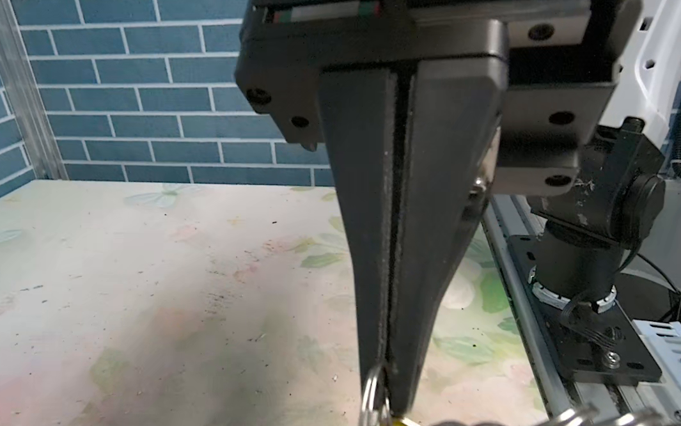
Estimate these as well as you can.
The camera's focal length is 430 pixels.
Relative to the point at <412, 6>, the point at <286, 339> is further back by 26cm.
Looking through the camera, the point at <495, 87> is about 9cm away.
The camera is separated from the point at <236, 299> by 41cm.
